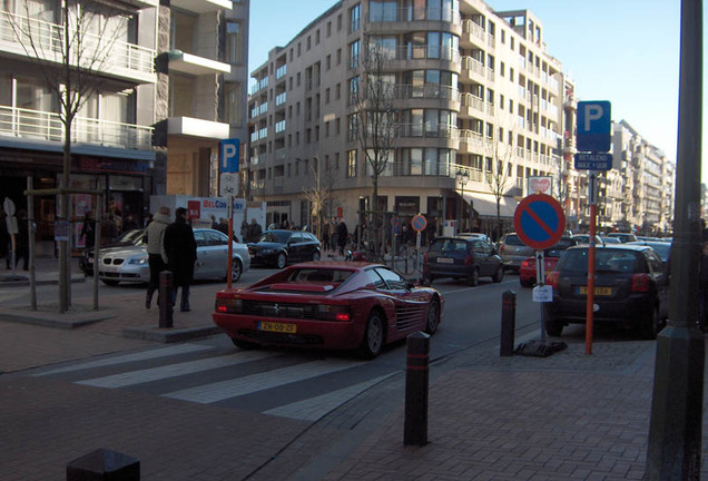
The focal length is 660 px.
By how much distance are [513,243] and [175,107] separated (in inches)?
752

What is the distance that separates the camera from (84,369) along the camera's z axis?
800cm

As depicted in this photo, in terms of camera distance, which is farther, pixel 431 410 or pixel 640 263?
pixel 640 263

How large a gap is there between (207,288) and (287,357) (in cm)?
872

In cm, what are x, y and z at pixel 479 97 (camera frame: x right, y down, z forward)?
(1102, -1258, 5828)

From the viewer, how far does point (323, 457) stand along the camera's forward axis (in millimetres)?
5188

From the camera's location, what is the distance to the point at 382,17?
174ft

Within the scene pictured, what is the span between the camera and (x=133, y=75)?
2747 centimetres

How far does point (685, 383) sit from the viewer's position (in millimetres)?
3963

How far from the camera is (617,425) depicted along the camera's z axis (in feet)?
18.1

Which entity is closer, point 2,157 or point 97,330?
point 97,330

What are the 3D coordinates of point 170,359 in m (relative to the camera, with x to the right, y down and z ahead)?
(-2.40, 1.56, 8.70)

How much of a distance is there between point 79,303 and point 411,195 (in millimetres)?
41767

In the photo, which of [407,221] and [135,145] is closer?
[135,145]

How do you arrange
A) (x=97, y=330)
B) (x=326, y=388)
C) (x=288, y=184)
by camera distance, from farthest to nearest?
(x=288, y=184), (x=97, y=330), (x=326, y=388)

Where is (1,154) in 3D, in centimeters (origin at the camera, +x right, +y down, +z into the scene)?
(-1285, -315, 2416)

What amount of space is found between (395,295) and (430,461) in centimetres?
498

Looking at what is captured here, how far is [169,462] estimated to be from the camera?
16.2 feet

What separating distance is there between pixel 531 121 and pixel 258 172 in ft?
105

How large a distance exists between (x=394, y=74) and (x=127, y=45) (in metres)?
28.6

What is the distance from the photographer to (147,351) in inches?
361

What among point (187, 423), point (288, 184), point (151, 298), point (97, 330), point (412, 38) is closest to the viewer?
point (187, 423)

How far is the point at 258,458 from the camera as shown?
16.8 feet
